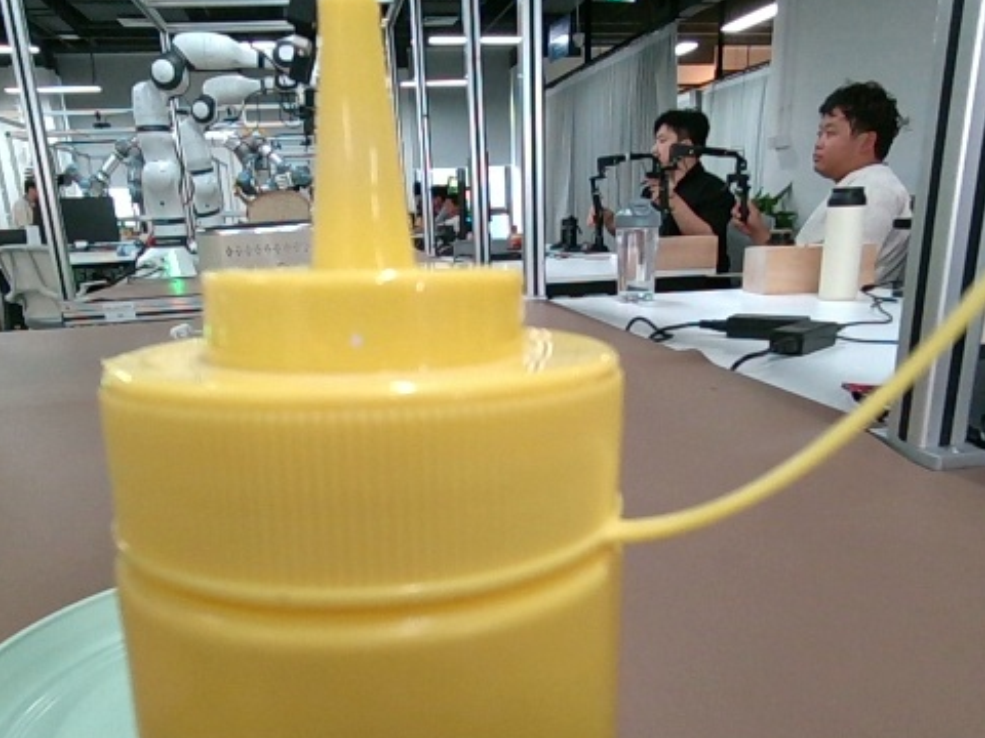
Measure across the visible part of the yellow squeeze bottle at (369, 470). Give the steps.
Actual span ≈ 5.6 cm
Edges: (111, 470), (616, 470)
Span in pixels = 616 - 111 = 505 px
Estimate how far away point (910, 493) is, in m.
0.51
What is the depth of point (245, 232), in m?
1.09
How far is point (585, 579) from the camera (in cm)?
8.9
